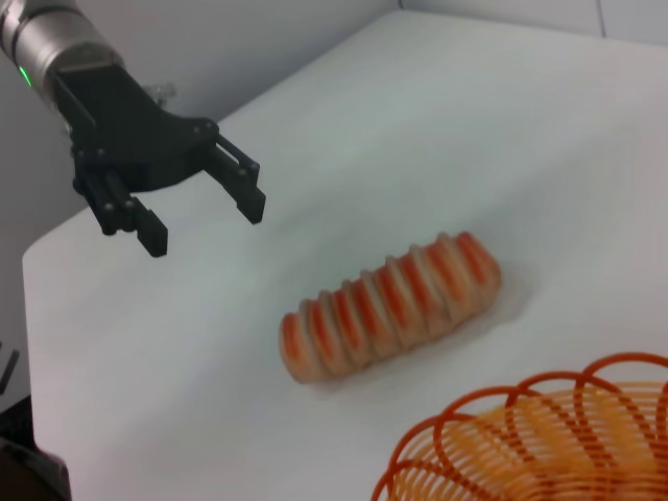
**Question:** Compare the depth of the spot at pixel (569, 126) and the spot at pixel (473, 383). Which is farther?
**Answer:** the spot at pixel (569, 126)

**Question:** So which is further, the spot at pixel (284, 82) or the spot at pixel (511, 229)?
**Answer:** the spot at pixel (284, 82)

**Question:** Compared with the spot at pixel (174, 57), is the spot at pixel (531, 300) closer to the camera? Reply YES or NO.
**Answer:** YES

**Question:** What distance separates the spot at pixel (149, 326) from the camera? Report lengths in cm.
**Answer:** about 54.9cm

